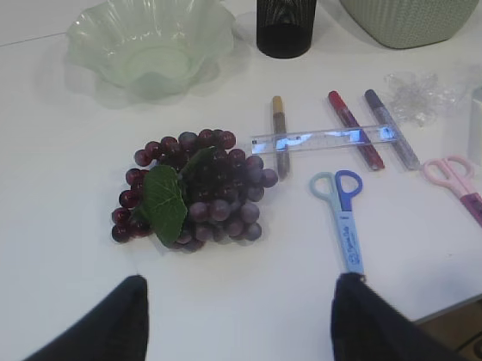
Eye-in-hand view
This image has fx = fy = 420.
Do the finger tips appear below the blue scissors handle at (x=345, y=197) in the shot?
Yes.
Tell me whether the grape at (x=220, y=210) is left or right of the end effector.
Left.
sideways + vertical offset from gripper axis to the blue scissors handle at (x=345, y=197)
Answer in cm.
11.2 cm to the right, 8.8 cm down.
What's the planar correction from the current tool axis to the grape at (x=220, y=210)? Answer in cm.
1.4 cm to the left, 7.3 cm down.
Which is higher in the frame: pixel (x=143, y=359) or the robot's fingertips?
The robot's fingertips.
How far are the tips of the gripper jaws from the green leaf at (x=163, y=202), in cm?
27.0 cm.
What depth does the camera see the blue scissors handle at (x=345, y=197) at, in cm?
43.3 cm.
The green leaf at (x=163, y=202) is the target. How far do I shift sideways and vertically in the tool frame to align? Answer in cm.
6.5 cm to the left, 7.3 cm down.
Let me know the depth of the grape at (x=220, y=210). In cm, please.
36.5 cm.
